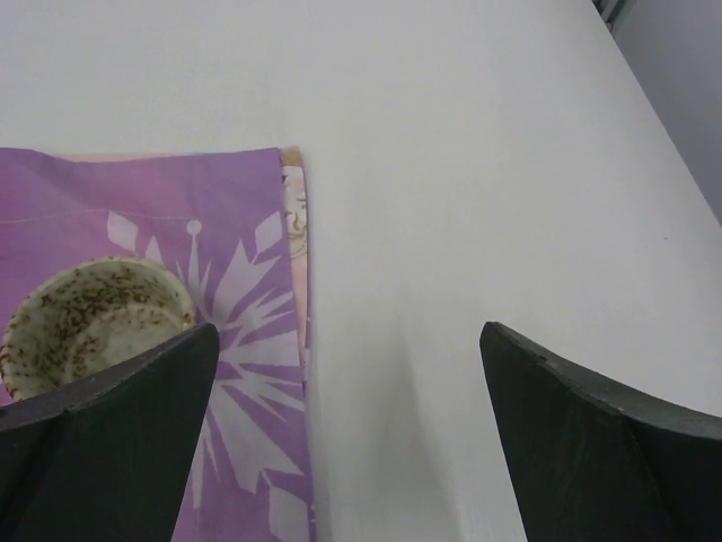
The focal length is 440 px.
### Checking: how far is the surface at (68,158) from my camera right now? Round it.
27 cm

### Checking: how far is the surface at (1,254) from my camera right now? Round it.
23 cm

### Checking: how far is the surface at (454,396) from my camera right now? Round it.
21 cm

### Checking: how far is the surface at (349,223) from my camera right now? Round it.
26 cm

